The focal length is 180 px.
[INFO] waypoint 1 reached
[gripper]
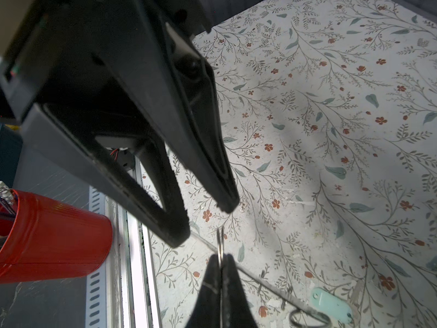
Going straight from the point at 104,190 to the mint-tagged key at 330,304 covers 30.1 centimetres.
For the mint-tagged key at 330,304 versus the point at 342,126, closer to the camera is the mint-tagged key at 330,304.
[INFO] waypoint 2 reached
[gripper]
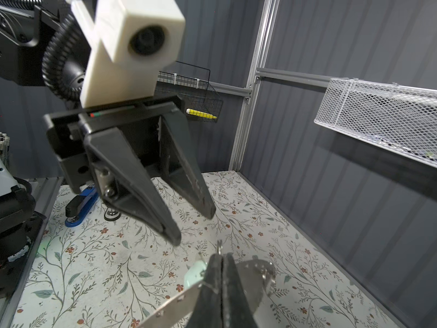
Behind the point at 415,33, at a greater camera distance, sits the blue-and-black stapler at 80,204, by 12.4 centimetres.
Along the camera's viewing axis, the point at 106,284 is 39.2 centimetres out.
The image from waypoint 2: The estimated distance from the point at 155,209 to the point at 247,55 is 83.8 centimetres.
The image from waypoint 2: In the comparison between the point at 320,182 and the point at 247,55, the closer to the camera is the point at 320,182.
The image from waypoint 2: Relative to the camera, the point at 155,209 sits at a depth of 11.6 centimetres.
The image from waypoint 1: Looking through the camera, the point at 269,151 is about 35.4 centimetres away.
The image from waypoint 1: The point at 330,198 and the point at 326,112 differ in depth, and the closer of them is the point at 330,198.
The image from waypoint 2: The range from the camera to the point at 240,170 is 100.8 centimetres.
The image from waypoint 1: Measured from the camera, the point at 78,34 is 6.1 centimetres away.
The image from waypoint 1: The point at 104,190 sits 8.0 centimetres from the camera.
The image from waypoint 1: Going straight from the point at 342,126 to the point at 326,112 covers 4.2 centimetres.
